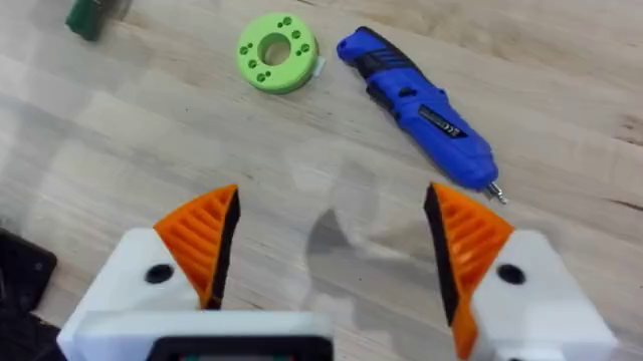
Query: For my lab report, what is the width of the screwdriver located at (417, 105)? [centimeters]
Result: 4.9 centimeters wide.
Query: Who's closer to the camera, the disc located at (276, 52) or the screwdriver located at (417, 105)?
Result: The screwdriver is nearer.
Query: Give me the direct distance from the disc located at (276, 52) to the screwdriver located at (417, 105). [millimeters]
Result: approx 176 millimeters
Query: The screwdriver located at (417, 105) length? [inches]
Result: Somewhere around 8.8 inches.
